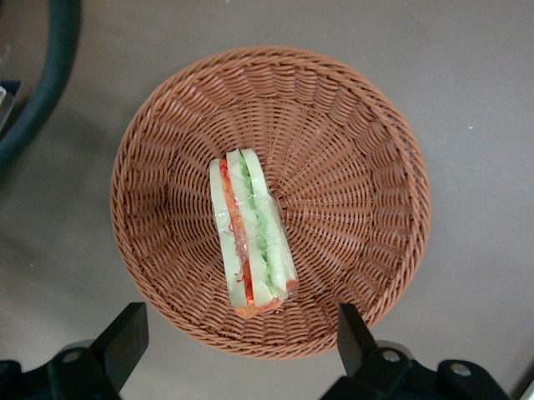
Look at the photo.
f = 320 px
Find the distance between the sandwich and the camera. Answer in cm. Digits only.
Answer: 25.5
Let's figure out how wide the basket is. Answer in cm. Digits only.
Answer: 29.1
